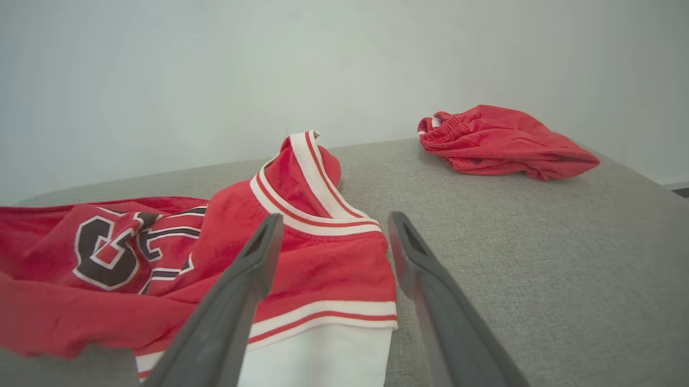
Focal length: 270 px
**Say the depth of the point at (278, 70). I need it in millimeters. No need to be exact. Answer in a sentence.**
Seen from the camera, the point at (278, 70) lies at a depth of 527 mm.

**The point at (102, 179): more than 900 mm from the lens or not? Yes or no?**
no

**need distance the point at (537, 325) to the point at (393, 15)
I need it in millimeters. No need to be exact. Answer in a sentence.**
The actual distance between the point at (537, 325) and the point at (393, 15) is close to 550 mm.

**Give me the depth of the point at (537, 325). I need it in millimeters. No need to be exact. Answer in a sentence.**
By my estimate, the point at (537, 325) is 159 mm from the camera.

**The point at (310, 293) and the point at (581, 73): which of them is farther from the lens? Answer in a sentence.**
Between the point at (310, 293) and the point at (581, 73), the greater distance from the camera belongs to the point at (581, 73).

